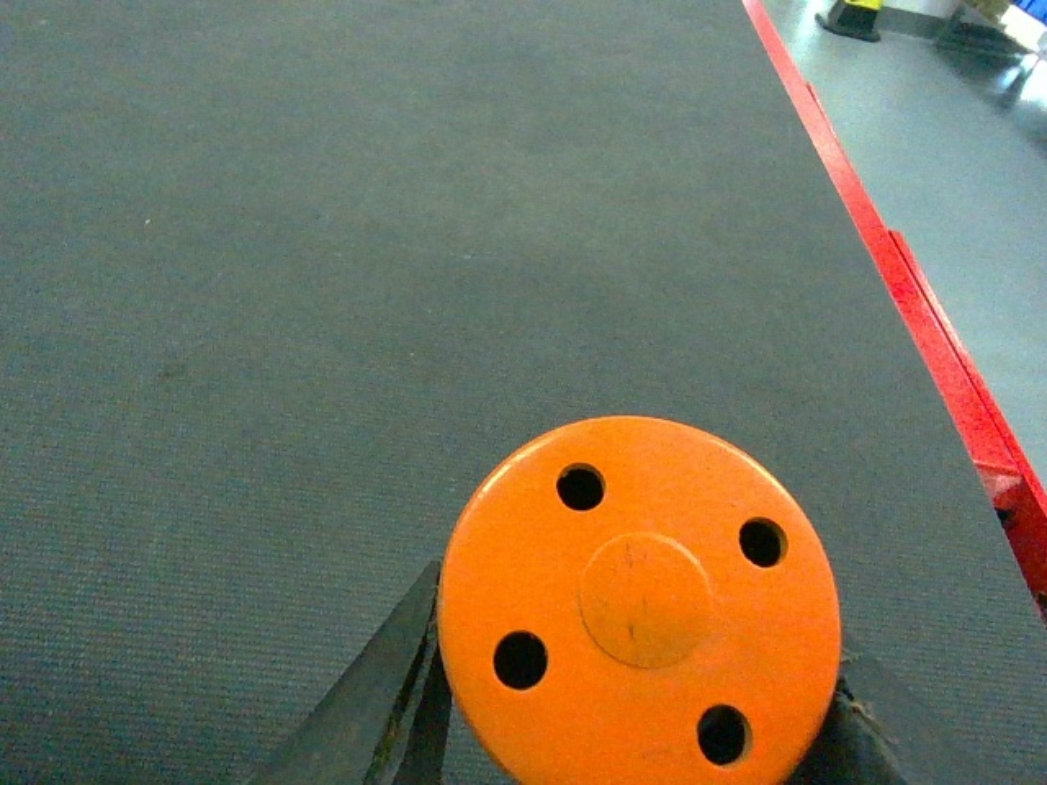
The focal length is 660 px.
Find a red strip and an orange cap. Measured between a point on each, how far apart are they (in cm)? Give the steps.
Red strip: at (916, 313), depth ≈ 42.0 cm
Orange cap: at (638, 601), depth ≈ 7.0 cm
Difference in the image plane ≈ 25.2 cm
Depth difference = 42.0 − 7.0 = 35.0 cm
Distance = √(difference in the image plane² + depth difference²) = √(25.2² + 35.0²) = 43.1 cm
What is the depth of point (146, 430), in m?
0.263
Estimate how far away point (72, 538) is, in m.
0.232
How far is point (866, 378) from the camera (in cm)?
35.7
